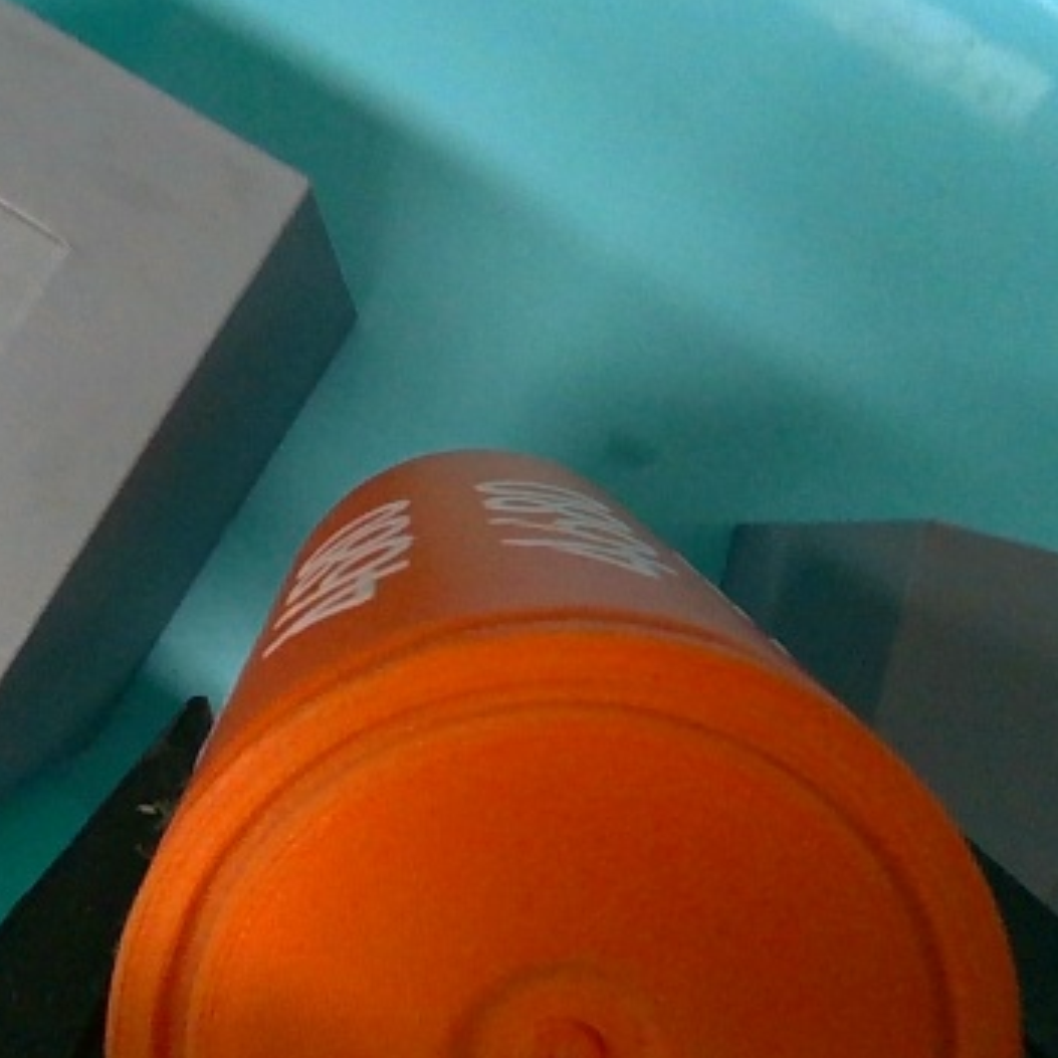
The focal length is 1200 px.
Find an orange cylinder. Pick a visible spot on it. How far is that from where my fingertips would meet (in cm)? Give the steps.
Where the fingertips would meet: at (460, 736), depth ≈ 10.0 cm
Orange cylinder: at (535, 881), depth ≈ 5.9 cm
Forward = object depth - fingertip depth = 5.9 - 10.0 = -4.1 cm
Right of the fingertips ≈ 0.0 cm
Down from the fingertips ≈ -0.2 cm
Straight-line distance = sqrt(forward^2 + right^2 + down^2) = sqrt((-4.1)^2 + 0.0^2 + (-0.2)^2) = 4.1 cm
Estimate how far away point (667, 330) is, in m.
0.21
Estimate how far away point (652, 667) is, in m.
0.06
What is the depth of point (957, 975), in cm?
5.9
